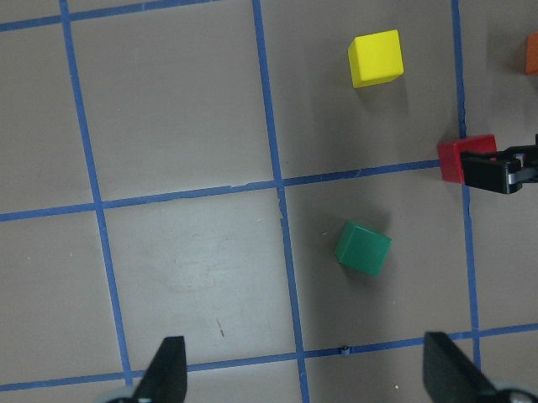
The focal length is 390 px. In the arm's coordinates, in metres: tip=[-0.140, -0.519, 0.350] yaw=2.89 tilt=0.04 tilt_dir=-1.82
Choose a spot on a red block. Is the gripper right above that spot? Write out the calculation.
Red block: pixel (482, 143)
Going straight down, the gripper lands at: (283, 228)
Error right in the image: about 0.232 m
Error up in the image: about 0.103 m
Image right, in the arm's axes = (cos(yaw), sin(yaw)) = (cos(2.89), sin(2.89)) = (-0.969, 0.249)
Image up, in the arm's axes = (-sin(yaw), cos(yaw)) = (-0.249, -0.969)
Move = error right * image right + error up * image up = 0.232 * (-0.969, 0.249) + 0.103 * (-0.249, -0.969) = (-0.250, -0.042) m
Target = tip + move = (-0.140, -0.519) + (-0.250, -0.042) = (-0.390, -0.561) m
Distance to move = sqrt((-0.250)^2 + (-0.042)^2) = 0.254 m
Lined up (within 0.02 m)? 0.254 >= 0.02, so no
